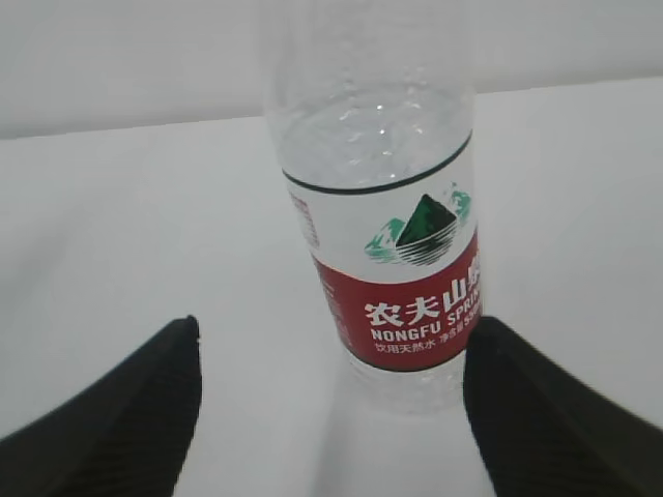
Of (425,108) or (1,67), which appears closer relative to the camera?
(425,108)

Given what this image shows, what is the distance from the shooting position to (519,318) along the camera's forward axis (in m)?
0.250

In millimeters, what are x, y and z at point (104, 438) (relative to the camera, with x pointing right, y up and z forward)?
(-32, -30, 72)

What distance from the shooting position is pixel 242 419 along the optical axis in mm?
241

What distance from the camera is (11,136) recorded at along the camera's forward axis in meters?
0.575

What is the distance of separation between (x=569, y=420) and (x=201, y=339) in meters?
0.240

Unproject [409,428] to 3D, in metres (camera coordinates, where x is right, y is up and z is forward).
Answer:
(0.033, -0.086, 0.220)

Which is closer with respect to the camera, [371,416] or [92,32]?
[371,416]

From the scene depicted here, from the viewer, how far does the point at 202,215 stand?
37.9 centimetres

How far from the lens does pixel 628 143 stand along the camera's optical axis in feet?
1.098

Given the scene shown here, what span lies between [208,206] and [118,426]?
0.319 meters

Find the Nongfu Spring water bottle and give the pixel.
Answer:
[387, 237]

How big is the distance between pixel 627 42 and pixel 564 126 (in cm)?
9.6

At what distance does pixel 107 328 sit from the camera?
0.309m

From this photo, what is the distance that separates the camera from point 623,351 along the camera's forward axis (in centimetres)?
22.5

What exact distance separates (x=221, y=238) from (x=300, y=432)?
0.162 meters

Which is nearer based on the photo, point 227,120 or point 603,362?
point 603,362

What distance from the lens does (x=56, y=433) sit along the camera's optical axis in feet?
0.237
